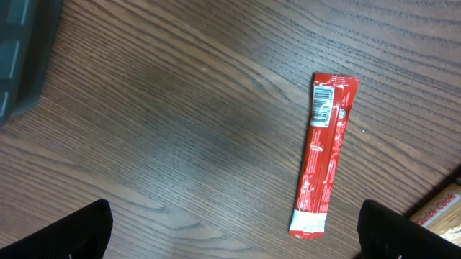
Left/right offset of the slim red sachet at column 335, row 87 with respect to the end effector? Right 8.4 cm.
20 cm forward along the gripper axis — would that still leave it short of the slim red sachet at column 335, row 87? True or false? False.
Tell me whether the slim red sachet at column 335, row 87 is above or below the gripper axis in the wrist view, and how far. Up 2.1 cm.
